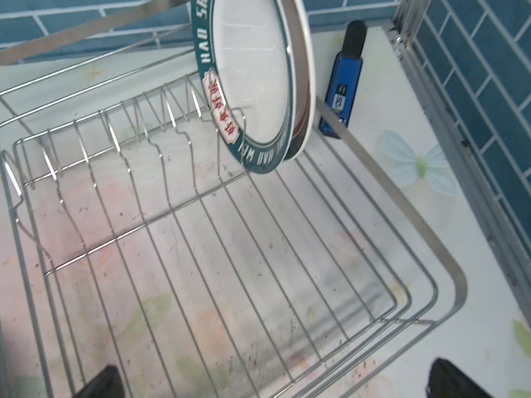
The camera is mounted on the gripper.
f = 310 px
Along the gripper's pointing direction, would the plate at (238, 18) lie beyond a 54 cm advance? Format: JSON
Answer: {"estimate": false}
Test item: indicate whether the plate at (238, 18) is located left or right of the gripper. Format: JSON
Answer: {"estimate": "left"}
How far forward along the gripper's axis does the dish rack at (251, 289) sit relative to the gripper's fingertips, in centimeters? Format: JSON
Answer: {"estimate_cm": 18.8}
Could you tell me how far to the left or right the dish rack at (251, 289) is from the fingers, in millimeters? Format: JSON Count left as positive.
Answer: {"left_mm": 18}
